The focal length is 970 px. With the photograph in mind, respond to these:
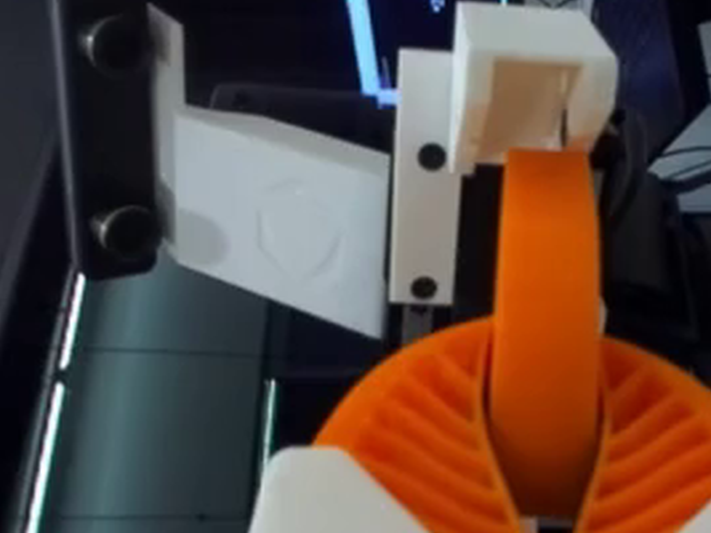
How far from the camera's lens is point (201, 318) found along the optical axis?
156.43 inches

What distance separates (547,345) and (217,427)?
3701 mm

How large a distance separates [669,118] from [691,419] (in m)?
0.890

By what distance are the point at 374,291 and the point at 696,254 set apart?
17.3 cm

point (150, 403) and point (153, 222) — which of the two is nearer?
point (153, 222)

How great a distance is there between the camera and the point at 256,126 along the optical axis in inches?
13.60

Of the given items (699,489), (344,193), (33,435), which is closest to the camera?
(699,489)

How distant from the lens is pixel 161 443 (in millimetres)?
3733

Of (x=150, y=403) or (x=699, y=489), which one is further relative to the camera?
(x=150, y=403)

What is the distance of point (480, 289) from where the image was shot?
0.954 ft

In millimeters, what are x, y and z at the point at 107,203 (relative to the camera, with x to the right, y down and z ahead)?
(-85, -22, 365)

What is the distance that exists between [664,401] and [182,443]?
3.711m

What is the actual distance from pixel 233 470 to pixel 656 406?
143.05 inches

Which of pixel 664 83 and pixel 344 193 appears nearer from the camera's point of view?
pixel 344 193

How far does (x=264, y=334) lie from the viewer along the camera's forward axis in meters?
3.918

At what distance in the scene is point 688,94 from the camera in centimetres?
91.7

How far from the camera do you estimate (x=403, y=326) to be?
31.5 cm

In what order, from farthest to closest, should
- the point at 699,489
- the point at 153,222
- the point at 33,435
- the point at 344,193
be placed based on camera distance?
the point at 33,435 > the point at 153,222 > the point at 344,193 > the point at 699,489

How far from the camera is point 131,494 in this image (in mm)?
3642

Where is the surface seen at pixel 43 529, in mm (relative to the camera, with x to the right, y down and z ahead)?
(-1066, 919, 3574)

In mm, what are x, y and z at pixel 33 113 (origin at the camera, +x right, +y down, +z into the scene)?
(-1114, -536, 3718)

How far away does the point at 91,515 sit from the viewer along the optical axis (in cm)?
360.4

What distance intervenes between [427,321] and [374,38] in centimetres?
243.6
